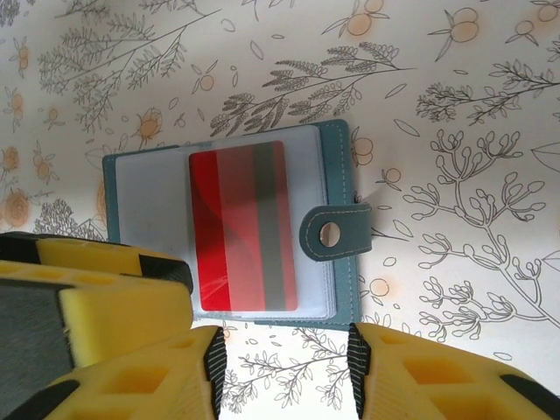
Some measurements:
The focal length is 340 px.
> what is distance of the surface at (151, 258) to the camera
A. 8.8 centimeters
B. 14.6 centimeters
B
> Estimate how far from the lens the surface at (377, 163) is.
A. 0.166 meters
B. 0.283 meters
A
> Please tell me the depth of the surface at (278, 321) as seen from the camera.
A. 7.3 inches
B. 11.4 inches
A
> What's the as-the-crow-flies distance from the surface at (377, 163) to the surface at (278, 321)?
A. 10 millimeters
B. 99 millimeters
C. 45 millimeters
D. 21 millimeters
B
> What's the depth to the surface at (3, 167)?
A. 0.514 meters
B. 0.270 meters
B
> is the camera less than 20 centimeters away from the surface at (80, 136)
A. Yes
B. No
B
